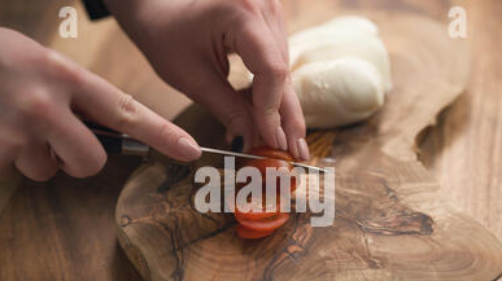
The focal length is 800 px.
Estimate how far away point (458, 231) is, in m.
0.490
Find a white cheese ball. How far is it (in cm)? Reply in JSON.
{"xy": [339, 71], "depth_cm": 53.7}
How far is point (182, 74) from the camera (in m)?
0.535
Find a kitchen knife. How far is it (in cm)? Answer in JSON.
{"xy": [147, 153], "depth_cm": 48.5}
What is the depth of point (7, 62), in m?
0.428
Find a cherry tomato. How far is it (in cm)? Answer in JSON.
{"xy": [266, 223], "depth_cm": 48.7}
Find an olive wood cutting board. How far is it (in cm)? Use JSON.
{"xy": [369, 210], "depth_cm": 50.7}
